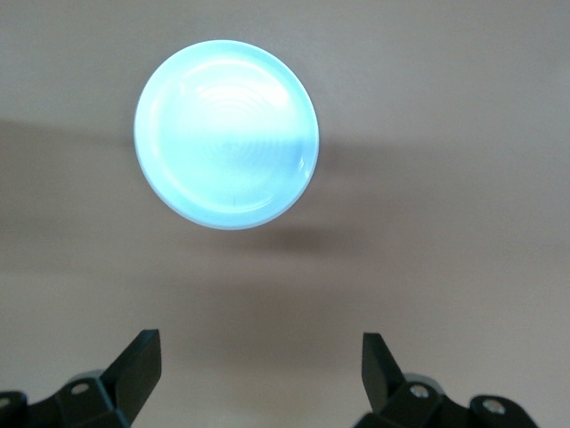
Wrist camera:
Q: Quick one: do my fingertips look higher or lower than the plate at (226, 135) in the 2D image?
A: In the 2D image, the fingertips appear lower than the plate at (226, 135).
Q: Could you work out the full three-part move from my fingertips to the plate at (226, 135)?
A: Head 5cm left, 12cm up and 22cm forward.
